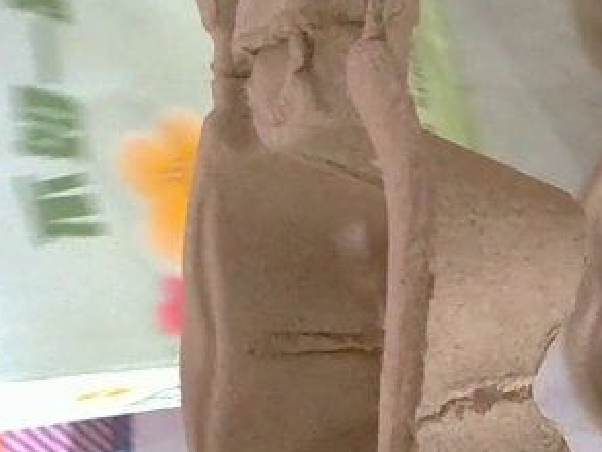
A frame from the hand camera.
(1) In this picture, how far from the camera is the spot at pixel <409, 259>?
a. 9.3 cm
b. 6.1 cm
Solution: a.
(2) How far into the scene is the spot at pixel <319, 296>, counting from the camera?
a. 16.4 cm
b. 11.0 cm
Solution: a.
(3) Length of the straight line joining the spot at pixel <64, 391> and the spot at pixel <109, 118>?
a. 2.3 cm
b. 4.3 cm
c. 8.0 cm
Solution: c.
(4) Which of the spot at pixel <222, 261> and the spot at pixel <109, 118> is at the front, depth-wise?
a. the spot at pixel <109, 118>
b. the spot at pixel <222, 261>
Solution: b.
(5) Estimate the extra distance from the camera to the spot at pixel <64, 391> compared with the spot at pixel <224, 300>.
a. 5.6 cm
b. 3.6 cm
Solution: a.
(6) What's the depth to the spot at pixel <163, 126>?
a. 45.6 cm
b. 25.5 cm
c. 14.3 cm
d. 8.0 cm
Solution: b.
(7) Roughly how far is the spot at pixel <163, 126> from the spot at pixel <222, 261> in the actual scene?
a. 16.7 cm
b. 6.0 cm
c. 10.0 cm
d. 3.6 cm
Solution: c.
